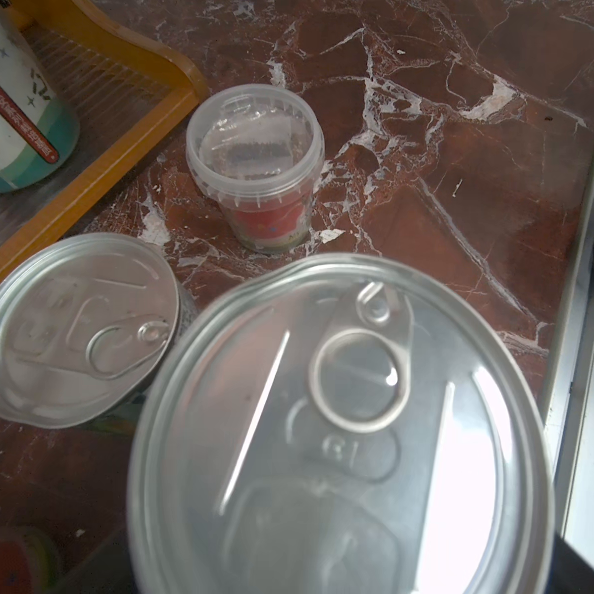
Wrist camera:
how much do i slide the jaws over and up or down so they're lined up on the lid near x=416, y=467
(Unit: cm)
Right 1.6 cm and up 3.0 cm

